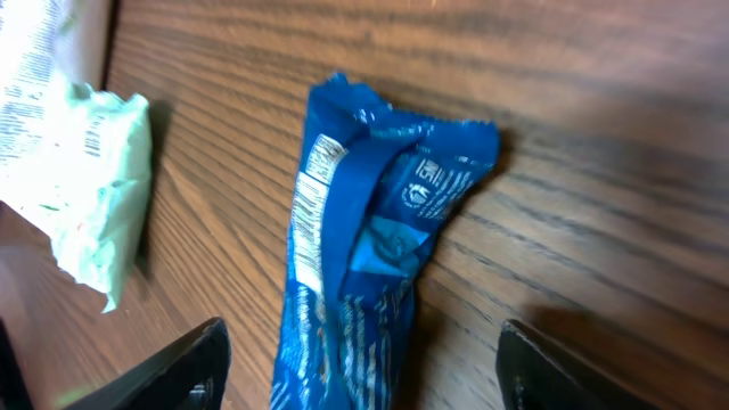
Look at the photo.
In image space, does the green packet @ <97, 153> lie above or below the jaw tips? The green packet @ <97, 153> appears above the jaw tips in the image.
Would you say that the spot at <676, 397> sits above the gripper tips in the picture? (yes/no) No.
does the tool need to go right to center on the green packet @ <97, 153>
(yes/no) No
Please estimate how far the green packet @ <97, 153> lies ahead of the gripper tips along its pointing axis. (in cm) Around 11.9cm forward.
